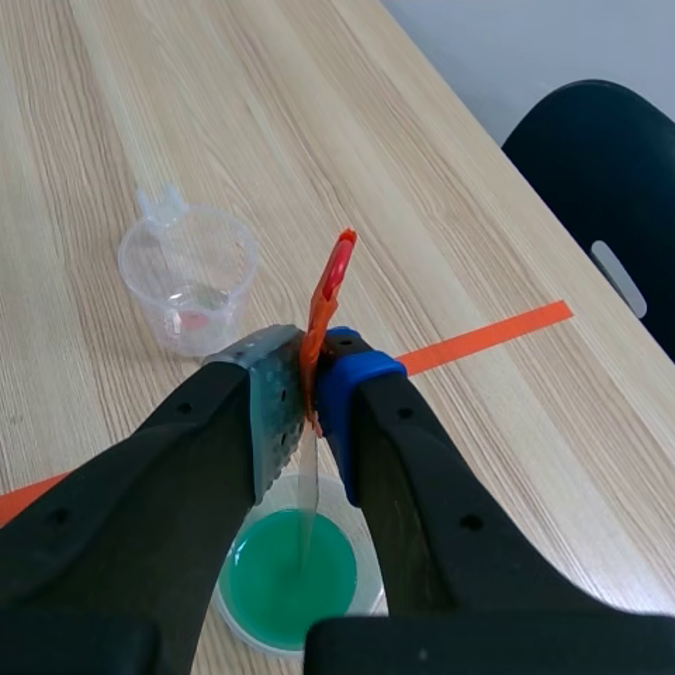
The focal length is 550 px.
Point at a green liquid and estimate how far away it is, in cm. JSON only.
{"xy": [274, 596], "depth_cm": 34.9}
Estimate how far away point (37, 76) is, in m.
0.571
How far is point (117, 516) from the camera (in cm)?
6.6
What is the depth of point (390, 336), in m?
0.476
